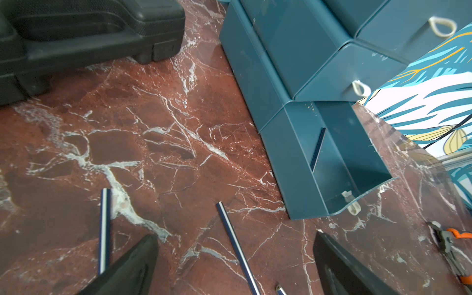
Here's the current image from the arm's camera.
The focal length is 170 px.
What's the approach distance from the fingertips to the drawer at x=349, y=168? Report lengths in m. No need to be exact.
Around 0.20m to go.
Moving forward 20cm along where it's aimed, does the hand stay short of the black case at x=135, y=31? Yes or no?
No
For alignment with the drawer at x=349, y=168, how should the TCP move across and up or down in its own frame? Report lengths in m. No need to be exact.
Shift 0.22m to the right and 0.09m down.
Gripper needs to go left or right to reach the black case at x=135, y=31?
Left for the black case at x=135, y=31.
